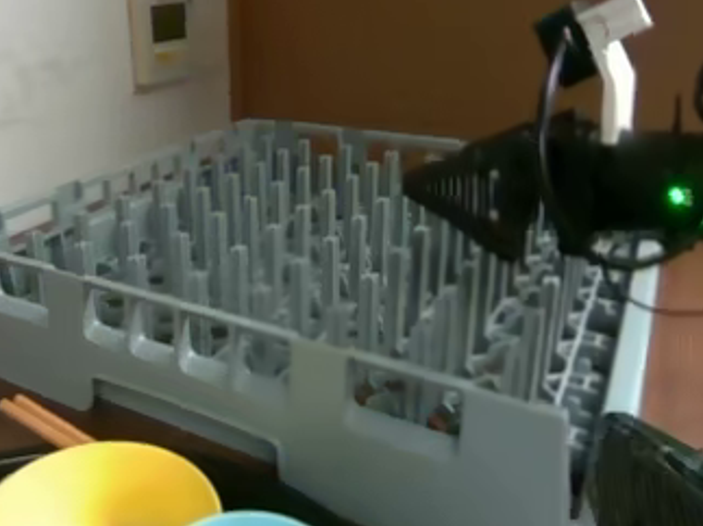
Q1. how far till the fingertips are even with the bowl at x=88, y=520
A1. 18.9 centimeters or so.

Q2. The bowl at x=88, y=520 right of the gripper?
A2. no

